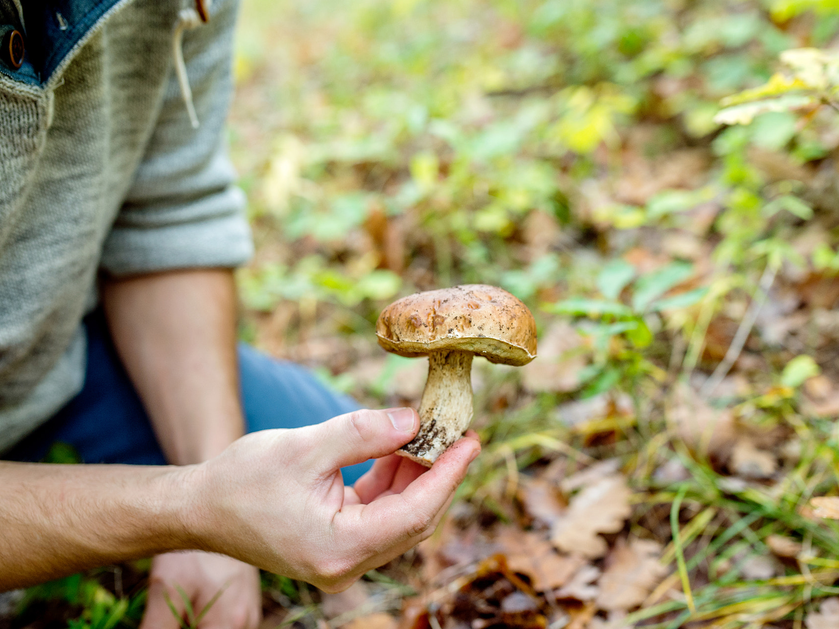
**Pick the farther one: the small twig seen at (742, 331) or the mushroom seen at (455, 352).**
the small twig

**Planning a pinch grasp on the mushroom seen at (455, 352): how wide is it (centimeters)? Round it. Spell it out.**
eight centimetres

